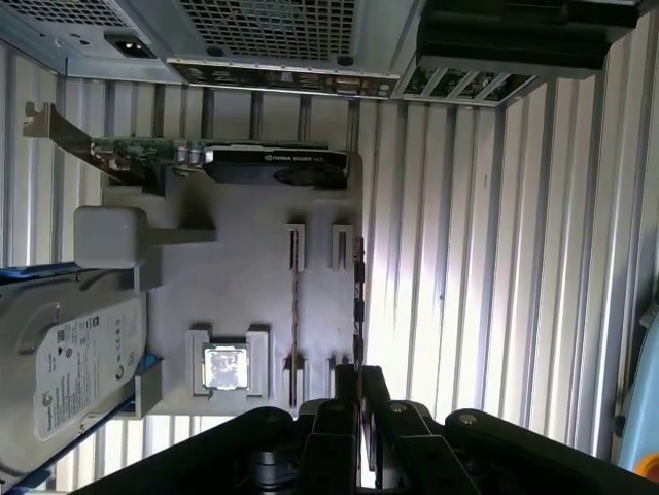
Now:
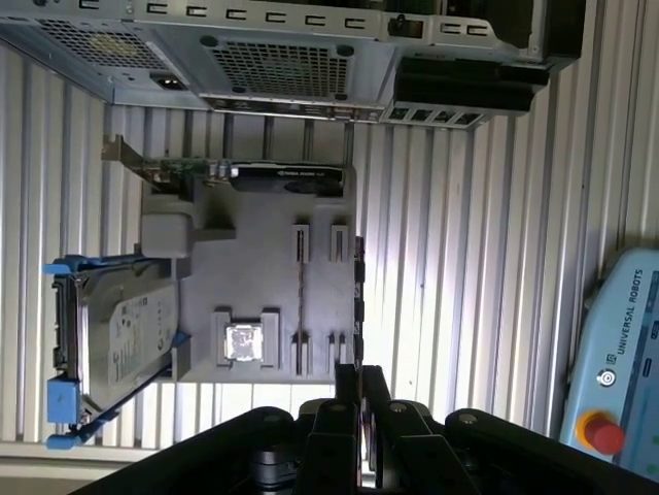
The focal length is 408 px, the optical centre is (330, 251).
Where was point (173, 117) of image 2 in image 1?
[140, 93]
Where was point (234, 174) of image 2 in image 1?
[208, 159]
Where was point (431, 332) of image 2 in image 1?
[453, 354]
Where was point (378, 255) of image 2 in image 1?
[389, 261]
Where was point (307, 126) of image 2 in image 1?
[303, 105]
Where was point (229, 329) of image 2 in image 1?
[207, 351]
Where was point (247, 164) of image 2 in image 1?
[225, 146]
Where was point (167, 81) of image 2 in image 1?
[128, 45]
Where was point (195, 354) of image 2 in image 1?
[167, 380]
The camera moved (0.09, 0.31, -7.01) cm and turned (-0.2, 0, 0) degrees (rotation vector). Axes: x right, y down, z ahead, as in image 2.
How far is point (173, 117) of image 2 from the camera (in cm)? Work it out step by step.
Same point in image 1: (140, 93)
Lens distortion: small
Without the rotation = (140, 93) rotated by (0.2, 0, 0) degrees = (140, 91)
Disparity in x = 140 − 173 = -33 px
Pixels from centre = 140 − 330 = -190 px
Depth = (focal length × move right − pixels from centre × move ahead) ÷ disparity = (408 × 0.09 − (-190) × (-7.01)) ÷ (-33) = (36.72 − 1331.9) ÷ (-33) = -1295.18 ÷ (-33) = 39.2 cm
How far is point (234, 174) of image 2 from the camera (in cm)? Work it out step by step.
Same point in image 1: (208, 159)
Lens distortion: small
Without the rotation = (208, 159) rotated by (0.2, 0, 0) degrees = (208, 158)
Disparity in x = 208 − 234 = -26 px
Pixels from centre = 208 − 330 = -122 px
Depth = (focal length × move right − pixels from centre × move ahead) ÷ disparity = (408 × 0.09 − (-122) × (-7.01)) ÷ (-26) = (36.72 − 855.22) ÷ (-26) = -818.5 ÷ (-26) = 31.5 cm
